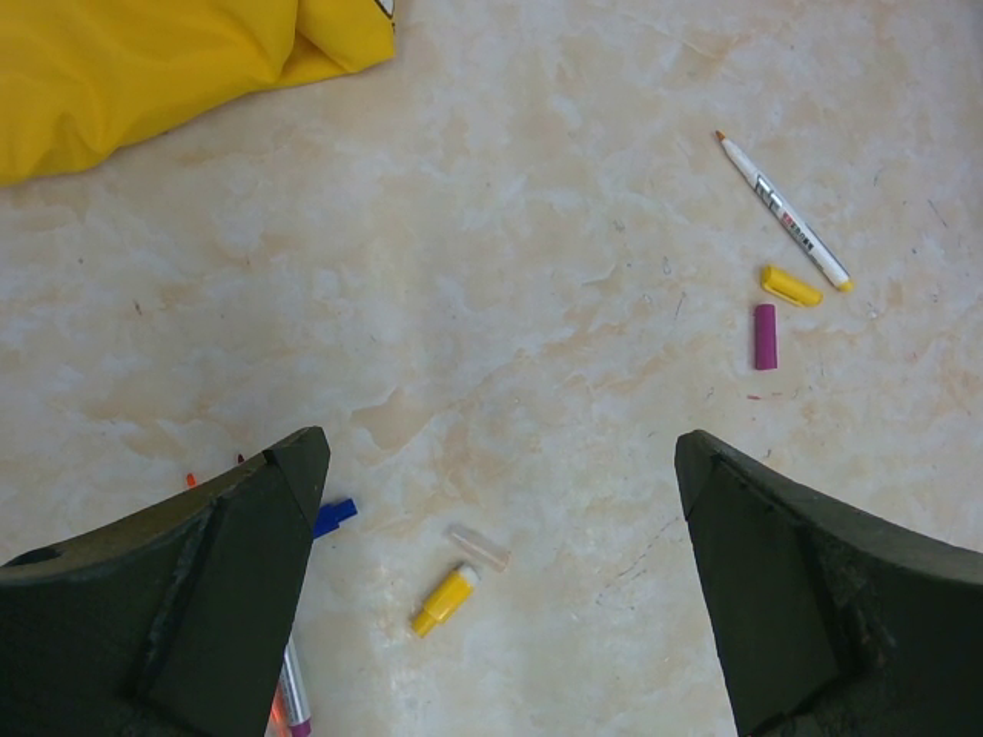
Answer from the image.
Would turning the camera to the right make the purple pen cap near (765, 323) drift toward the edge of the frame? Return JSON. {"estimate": "no"}
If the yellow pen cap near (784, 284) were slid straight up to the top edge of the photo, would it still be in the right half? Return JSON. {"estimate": "yes"}
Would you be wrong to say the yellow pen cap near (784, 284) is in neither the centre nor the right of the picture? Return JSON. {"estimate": "yes"}
